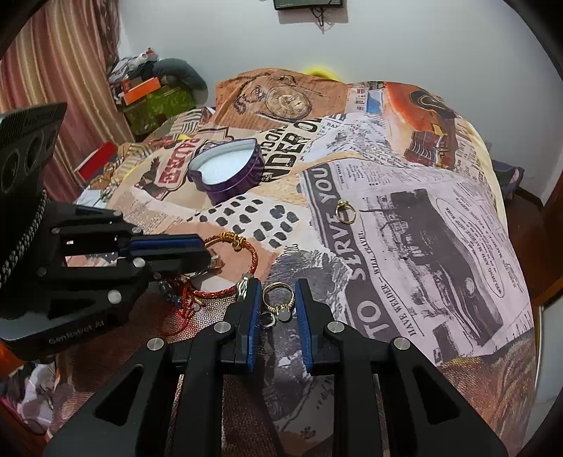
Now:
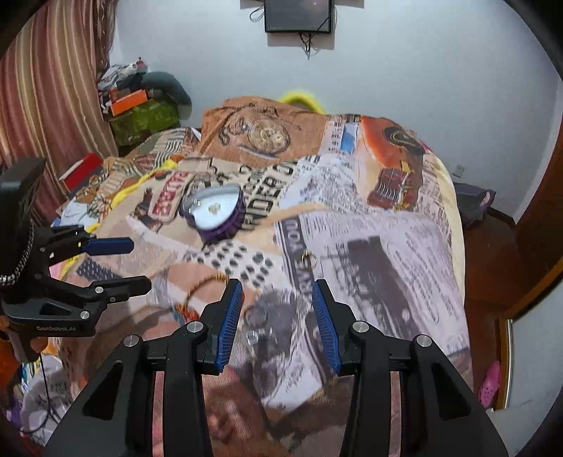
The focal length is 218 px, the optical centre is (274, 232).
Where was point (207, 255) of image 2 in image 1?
[212, 212]
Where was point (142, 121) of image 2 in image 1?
[157, 107]
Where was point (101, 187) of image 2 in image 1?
[115, 172]
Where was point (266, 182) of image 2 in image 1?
[287, 138]
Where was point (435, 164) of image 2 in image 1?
[467, 128]
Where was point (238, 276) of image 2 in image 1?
[251, 234]
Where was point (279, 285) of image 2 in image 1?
[307, 245]
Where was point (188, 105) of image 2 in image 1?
[203, 90]
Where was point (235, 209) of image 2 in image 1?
[249, 162]
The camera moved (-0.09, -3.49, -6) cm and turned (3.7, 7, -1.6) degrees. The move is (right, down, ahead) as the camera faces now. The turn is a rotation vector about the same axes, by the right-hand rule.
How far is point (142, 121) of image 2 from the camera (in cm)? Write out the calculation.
Same point in image 1: (157, 107)
Lens distortion: too large to triangulate
Estimated depth ≈ 121.4 cm
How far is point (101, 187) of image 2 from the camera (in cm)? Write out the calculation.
Same point in image 1: (115, 172)
Lens distortion: too large to triangulate
Estimated depth ≈ 71.7 cm
